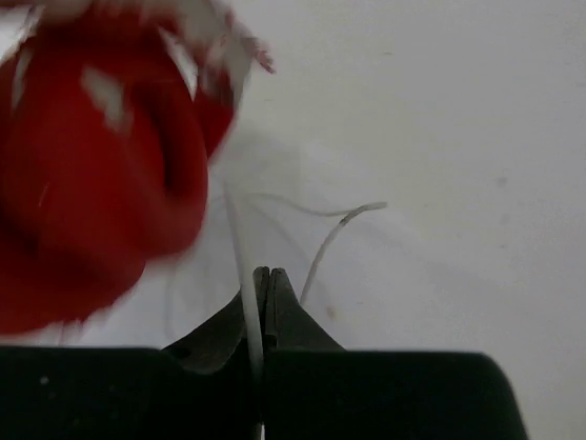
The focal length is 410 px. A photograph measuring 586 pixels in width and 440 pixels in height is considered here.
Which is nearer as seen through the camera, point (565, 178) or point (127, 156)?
point (127, 156)

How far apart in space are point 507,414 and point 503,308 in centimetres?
44.4

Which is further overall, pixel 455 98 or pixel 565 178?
pixel 565 178

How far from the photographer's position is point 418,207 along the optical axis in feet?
1.277

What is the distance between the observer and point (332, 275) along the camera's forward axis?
381 millimetres

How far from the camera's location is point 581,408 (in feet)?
1.499

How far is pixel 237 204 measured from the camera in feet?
1.169

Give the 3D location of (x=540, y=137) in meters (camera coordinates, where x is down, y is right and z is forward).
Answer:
(-0.081, 0.242, 0.405)

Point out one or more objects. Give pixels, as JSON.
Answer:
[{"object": "white cable", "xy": [240, 251]}]

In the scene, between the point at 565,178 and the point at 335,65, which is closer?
the point at 335,65

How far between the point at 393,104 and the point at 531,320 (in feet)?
0.878

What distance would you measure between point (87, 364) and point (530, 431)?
543 millimetres

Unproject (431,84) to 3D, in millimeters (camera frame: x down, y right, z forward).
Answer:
(-123, 126, 378)

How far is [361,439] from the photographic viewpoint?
0.096 ft

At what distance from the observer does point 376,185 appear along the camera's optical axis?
379 mm

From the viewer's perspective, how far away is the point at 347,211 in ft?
1.235

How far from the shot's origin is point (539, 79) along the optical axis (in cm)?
39.8

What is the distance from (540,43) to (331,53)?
206 millimetres
